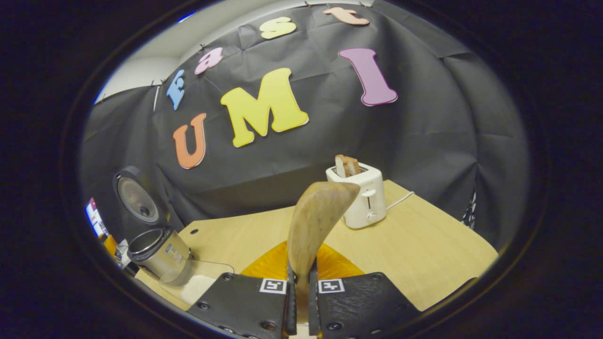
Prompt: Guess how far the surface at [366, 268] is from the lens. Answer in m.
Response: approx. 0.253 metres

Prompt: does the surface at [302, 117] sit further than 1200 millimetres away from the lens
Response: no

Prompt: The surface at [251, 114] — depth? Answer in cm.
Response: approx. 57.1 centimetres

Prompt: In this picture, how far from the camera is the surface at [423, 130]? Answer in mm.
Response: approx. 453 millimetres

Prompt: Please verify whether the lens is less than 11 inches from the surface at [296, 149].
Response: no

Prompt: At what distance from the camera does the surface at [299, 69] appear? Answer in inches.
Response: approx. 18.1 inches

